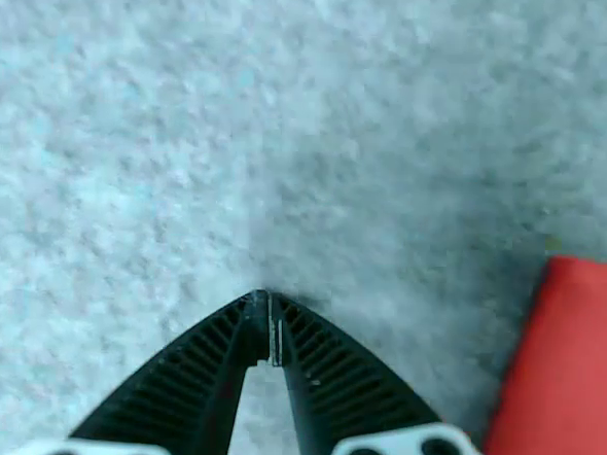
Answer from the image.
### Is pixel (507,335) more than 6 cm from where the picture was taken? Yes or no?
Yes

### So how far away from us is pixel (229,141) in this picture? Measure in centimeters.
I'd estimate 10.6 cm.

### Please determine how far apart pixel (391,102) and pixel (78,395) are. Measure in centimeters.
~11.6 cm

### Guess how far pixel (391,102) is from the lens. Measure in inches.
Pixel (391,102) sits about 4.1 in away.

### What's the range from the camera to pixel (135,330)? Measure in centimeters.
About 12.4 cm from the camera.

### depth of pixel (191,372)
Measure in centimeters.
Around 9.5 cm.

